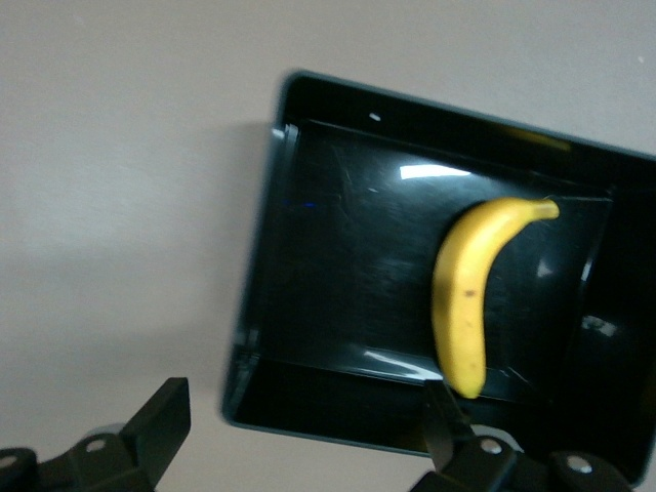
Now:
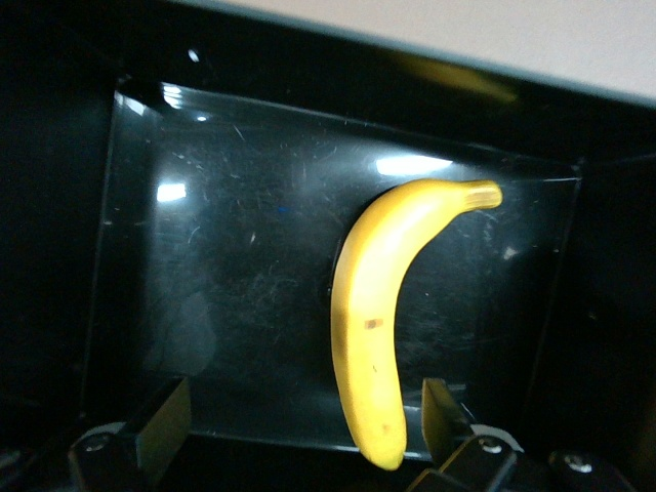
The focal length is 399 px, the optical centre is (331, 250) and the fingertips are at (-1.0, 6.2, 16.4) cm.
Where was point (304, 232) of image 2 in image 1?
[417, 230]
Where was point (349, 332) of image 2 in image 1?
[453, 299]
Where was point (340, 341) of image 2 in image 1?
[444, 306]
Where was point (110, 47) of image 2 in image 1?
[318, 106]
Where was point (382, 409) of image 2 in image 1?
[472, 353]
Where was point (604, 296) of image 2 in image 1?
[628, 282]
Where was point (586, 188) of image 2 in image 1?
[617, 207]
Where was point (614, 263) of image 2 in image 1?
[635, 260]
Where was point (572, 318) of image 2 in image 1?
[603, 298]
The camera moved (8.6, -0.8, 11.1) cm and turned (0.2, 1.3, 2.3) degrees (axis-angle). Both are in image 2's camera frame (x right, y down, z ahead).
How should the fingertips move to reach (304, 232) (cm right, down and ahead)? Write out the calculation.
Same point in image 1: (417, 230)
Lens distortion: small
With the camera's turn undone = (417, 230) rotated by (-0.2, -1.3, -2.3) degrees = (407, 228)
Disparity in x = 407 - 304 = 103 px
Pixels from centre = 407 - 331 = 76 px
Depth = (focal length * move right - pixels from centre * move ahead) / disparity = (399 * 8.6 - 76 * 11.1) / 103 = (3431.4 - 843.6) / 103 = 2587.8 / 103 = 25.1 cm
Right of the camera = (x - centre x) * depth / focal length = (304 - 331) * 25.1 / 399 = -1.7 cm
Down from the camera = (y - centre y) * depth / focal length = (232 - 250) * 25.1 / 399 = -1.1 cm
From the fingertips = (right, down, depth) - fingertips = (-1.7, -1.1, 25.1) - (-1.0, 6.2, 16.4) = (-0.7, -7.3, 8.7) cm
Between the fingers? no
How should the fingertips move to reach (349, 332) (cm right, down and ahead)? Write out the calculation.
Same point in image 1: (453, 299)
Lens distortion: small
With the camera's turn undone = (453, 299) rotated by (-0.2, -1.3, -2.3) degrees = (445, 295)
Disparity in x = 445 - 349 = 96 px
Pixels from centre = 445 - 331 = 114 px
Depth = (focal length * move right - pixels from centre * move ahead) / disparity = (399 * 8.6 - 114 * 11.1) / 96 = (3431.4 - 1265.4) / 96 = 2166 / 96 = 22.6 cm
Right of the camera = (x - centre x) * depth / focal length = (349 - 331) * 22.6 / 399 = 1.0 cm
Down from the camera = (y - centre y) * depth / focal length = (332 - 250) * 22.6 / 399 = 4.6 cm
From the fingertips = (right, down, depth) - fingertips = (1.0, 4.6, 22.6) - (-1.0, 6.2, 16.4) = (2.0, -1.6, 6.2) cm
Between the fingers? no
